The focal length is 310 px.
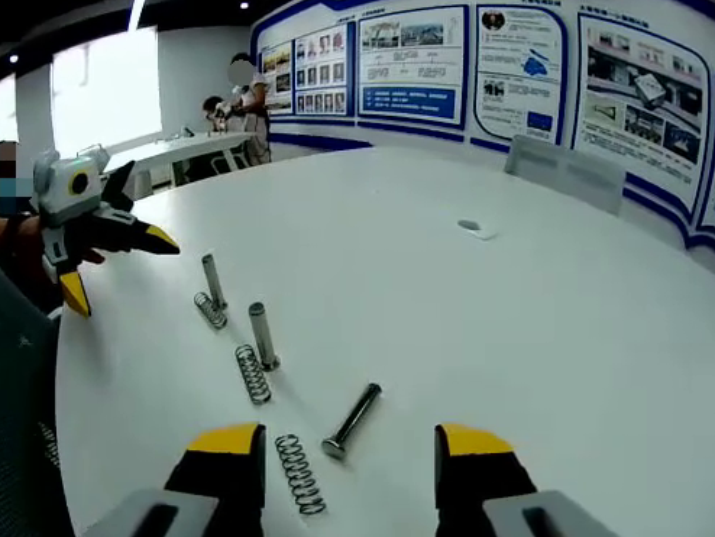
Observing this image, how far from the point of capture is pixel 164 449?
0.489ft

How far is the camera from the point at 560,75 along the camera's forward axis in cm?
131.7

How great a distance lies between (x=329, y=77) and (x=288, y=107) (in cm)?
90.4

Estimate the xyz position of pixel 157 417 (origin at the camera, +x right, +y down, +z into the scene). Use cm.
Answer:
(-14.7, 10.8, 16.9)

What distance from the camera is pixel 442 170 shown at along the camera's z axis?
86.2 cm

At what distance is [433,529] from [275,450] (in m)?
0.108

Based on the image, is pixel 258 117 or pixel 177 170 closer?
pixel 258 117

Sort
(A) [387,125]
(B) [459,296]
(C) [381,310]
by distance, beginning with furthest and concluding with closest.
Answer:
(A) [387,125]
(B) [459,296]
(C) [381,310]

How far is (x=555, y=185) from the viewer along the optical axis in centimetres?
81.5

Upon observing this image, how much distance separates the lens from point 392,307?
29.4 centimetres

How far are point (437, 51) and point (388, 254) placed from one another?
230.7 cm

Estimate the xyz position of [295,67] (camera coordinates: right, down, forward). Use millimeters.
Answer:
(-738, -2492, 3125)

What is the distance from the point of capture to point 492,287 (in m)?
0.327

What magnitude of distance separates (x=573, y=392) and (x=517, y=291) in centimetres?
14.8

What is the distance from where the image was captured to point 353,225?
1.534 ft

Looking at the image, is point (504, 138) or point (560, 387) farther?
point (504, 138)

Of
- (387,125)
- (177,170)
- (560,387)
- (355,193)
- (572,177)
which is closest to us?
(560,387)

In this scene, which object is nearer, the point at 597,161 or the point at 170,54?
the point at 597,161

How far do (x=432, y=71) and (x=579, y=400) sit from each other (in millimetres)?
2487

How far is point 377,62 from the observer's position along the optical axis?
2.325 metres

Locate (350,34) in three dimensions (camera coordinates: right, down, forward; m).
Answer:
(-0.050, -2.327, 2.371)

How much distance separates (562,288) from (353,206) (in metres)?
0.369

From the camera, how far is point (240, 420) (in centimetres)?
18.0
